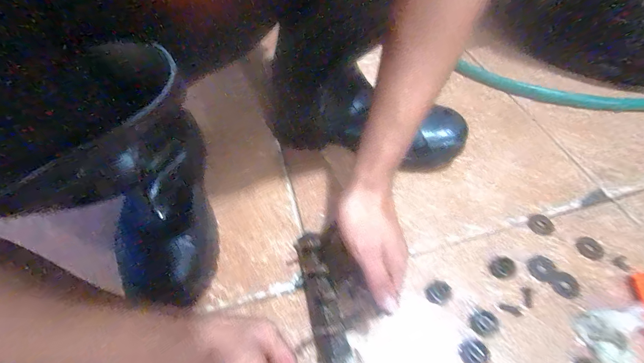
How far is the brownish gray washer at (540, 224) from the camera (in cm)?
37.2
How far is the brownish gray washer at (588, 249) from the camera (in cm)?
35.1
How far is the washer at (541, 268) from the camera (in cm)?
34.1
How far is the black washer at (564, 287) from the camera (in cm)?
32.9
